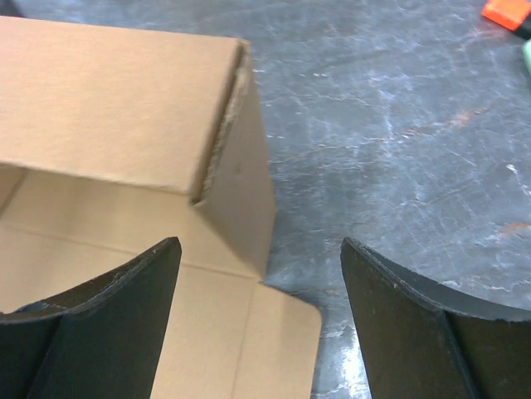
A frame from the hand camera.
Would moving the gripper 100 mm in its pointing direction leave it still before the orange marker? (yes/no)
yes
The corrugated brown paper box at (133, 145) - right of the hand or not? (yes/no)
no
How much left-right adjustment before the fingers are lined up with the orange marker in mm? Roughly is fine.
right by 221
